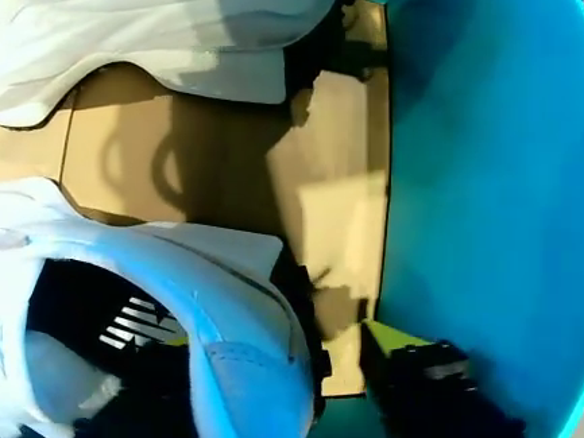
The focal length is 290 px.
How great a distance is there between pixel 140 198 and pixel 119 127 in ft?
0.158

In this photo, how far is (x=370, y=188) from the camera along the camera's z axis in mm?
162

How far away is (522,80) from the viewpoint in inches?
2.40

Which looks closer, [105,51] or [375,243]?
[105,51]

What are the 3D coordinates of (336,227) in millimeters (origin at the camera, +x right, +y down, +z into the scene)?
(25, 5, 160)

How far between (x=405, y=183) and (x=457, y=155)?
45 mm

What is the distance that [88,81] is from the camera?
0.141 meters

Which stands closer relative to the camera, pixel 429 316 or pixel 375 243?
pixel 429 316

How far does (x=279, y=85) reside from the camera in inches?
5.36

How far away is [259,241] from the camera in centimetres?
13.8

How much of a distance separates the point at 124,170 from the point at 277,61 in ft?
0.348

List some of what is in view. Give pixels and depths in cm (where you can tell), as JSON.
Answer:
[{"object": "white lace-up sneaker", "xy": [115, 290]}, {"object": "teal cardboard shoebox", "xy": [505, 154], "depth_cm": 7.4}]

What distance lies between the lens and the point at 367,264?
162 mm

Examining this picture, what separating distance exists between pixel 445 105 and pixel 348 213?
0.080 meters

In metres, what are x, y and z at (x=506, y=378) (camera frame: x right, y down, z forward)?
(0.067, 0.051, 0.060)

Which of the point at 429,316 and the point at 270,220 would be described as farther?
the point at 270,220

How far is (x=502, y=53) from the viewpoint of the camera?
0.067m

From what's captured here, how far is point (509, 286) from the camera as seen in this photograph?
0.069m
